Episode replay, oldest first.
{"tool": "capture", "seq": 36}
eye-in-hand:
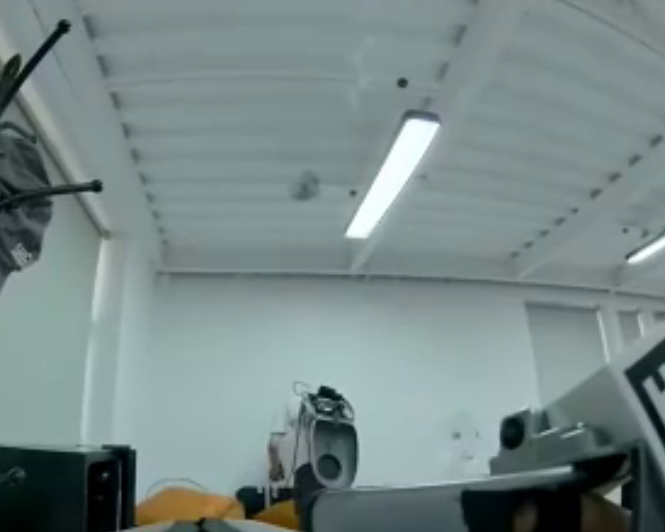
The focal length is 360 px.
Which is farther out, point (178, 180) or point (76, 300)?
point (178, 180)
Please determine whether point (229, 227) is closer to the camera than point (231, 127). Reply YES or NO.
NO.
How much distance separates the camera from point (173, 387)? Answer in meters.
2.88
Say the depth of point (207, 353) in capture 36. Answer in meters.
3.12
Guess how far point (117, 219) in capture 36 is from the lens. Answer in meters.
2.33
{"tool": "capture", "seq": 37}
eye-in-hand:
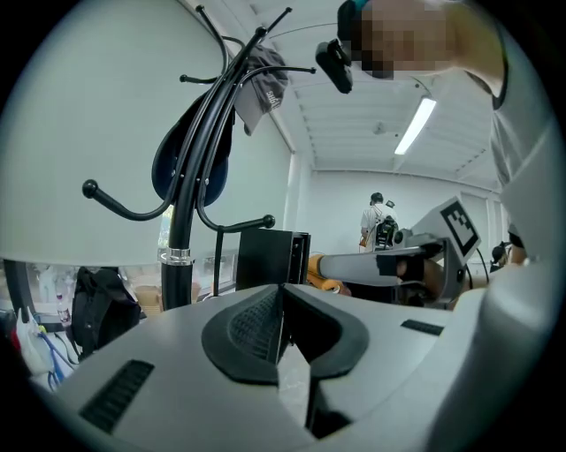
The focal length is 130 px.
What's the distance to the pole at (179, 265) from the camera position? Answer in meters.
0.16
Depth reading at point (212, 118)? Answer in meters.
0.18
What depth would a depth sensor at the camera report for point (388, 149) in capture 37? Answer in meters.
2.02
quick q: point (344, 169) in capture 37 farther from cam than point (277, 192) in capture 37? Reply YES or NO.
YES.
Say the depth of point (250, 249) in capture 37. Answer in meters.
0.81
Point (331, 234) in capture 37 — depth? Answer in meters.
2.82
